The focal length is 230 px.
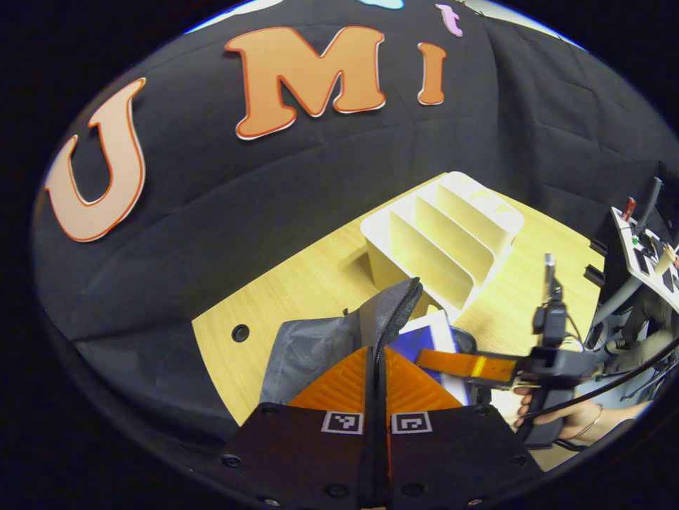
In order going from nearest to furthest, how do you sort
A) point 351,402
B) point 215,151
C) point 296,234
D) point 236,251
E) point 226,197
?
point 351,402
point 215,151
point 226,197
point 236,251
point 296,234

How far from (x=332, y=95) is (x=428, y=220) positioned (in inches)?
15.53

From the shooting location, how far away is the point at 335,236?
0.685m

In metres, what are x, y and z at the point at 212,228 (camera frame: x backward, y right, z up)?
(-0.438, -0.280, 0.066)

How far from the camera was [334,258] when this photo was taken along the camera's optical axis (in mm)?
624

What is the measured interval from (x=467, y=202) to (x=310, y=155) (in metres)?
0.392

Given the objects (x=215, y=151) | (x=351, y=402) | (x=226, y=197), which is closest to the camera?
(x=351, y=402)

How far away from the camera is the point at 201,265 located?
0.475 meters

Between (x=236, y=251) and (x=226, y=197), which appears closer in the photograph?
(x=226, y=197)

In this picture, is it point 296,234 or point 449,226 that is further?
point 296,234

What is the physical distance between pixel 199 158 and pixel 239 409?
57.4cm

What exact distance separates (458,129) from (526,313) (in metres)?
0.793

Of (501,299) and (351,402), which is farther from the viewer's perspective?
(501,299)

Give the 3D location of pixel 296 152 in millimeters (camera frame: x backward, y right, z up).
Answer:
(-440, -101, 250)

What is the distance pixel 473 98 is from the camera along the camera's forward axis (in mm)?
568

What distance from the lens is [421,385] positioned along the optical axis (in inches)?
3.39

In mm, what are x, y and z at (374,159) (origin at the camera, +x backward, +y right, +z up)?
(-585, 92, 310)

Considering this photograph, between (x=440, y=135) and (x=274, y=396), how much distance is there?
982 mm

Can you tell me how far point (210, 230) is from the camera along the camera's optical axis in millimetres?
438

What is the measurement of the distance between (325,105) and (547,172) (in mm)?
1088

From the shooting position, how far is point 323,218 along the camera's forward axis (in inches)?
25.03

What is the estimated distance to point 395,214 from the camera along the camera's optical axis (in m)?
0.450

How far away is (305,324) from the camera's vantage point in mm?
451
